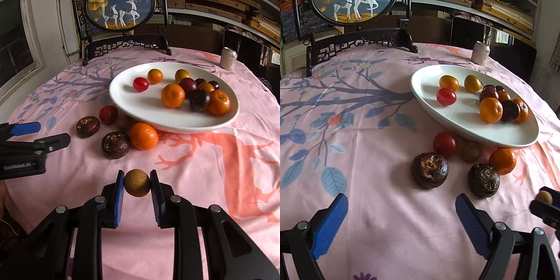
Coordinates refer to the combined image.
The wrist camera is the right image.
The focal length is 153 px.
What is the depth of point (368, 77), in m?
0.311
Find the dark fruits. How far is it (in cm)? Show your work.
Pixel: (429, 170)
Endpoints: (425, 152), (434, 188)
Span in pixels = √((434 - 425)² + (188 - 152)²) = 37 px
Real span ≈ 3.9 cm
Distance = focal length × real span / span in pixels = 153 × 3.9 / 37 = 16.1 cm
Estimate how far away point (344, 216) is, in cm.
10.3
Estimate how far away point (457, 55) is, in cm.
49.0
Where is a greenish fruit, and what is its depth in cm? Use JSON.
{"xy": [471, 151], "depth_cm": 16.9}
